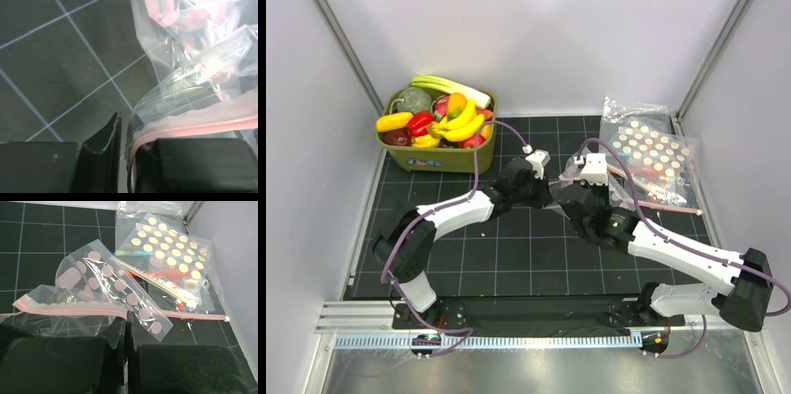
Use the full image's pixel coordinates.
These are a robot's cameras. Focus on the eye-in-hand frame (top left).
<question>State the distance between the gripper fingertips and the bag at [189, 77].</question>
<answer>roughly 18.4 cm</answer>
